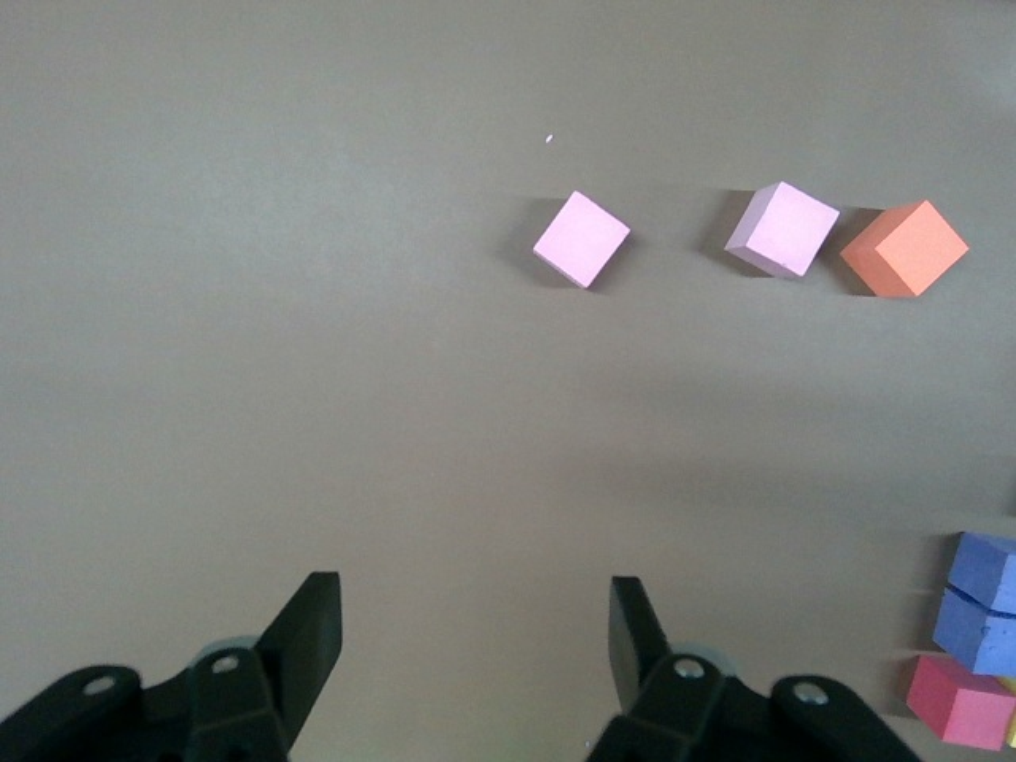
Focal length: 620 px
After a 180-degree roll of the camera about its lens axis, is the orange block at (908, 246) pictured to the left or right of the pink block at (583, 237)? Answer in JSON. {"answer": "left"}
Of right or left, which half of the picture lacks the orange block at (908, 246)? Answer in JSON. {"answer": "left"}
Is it true that the purple block at (781, 230) is anywhere but the left half of the image? Answer in JSON. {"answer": "yes"}
If a flashlight at the purple block at (781, 230) were aimed straight at the pink block at (583, 237), which way across the photo would its beam point, left or right? Answer in JSON. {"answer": "left"}
